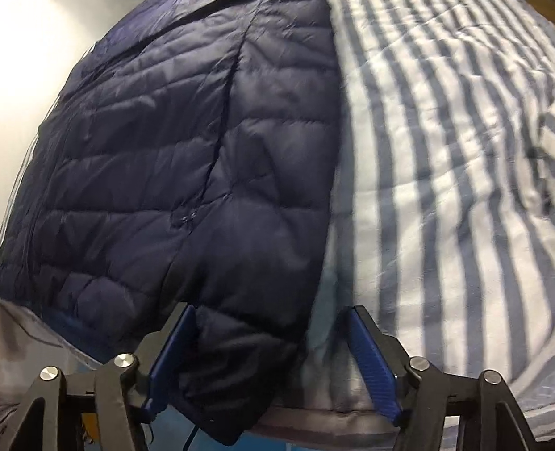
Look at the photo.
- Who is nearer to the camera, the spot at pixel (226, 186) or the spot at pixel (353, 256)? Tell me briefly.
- The spot at pixel (353, 256) is closest.
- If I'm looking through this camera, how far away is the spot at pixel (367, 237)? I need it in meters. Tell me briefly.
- It's 0.124 m away.
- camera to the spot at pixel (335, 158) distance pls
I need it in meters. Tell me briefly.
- 0.135 m, roughly.
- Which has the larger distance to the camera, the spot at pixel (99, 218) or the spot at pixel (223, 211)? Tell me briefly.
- That's the spot at pixel (99, 218).
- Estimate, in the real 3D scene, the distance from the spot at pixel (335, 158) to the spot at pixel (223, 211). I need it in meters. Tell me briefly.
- I'd say 0.063 m.
